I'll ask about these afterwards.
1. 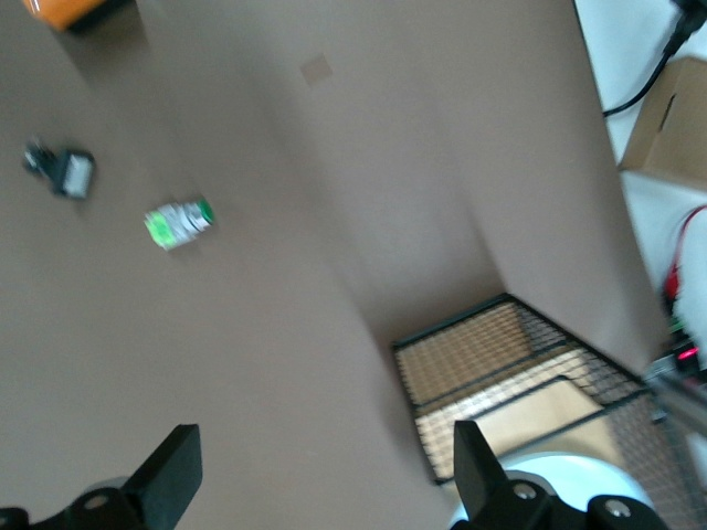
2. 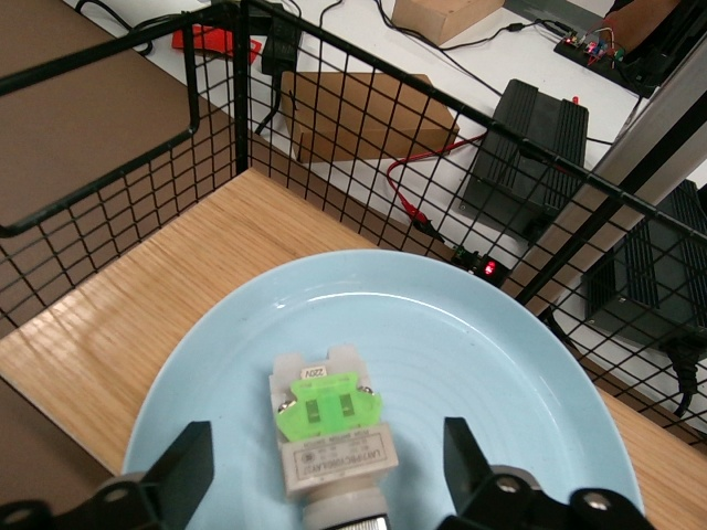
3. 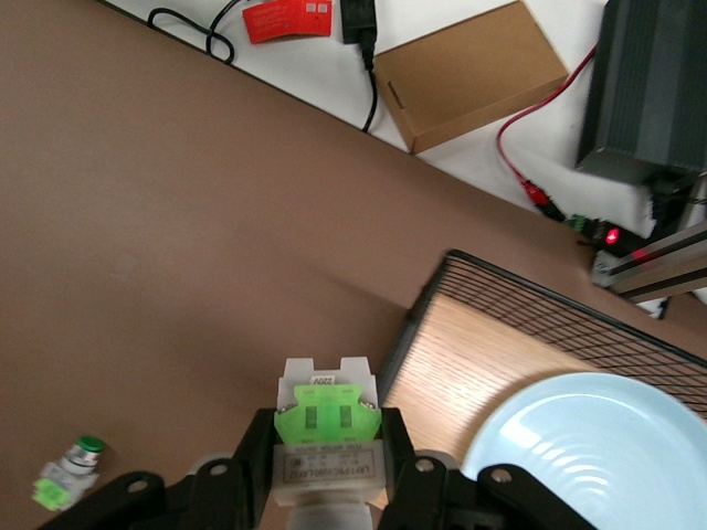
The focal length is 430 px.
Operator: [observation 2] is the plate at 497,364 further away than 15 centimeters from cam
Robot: yes
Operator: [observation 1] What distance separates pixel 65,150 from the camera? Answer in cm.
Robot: Looks like 43.7 centimeters.
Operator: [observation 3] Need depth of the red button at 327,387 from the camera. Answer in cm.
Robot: It's 14.8 centimeters away.
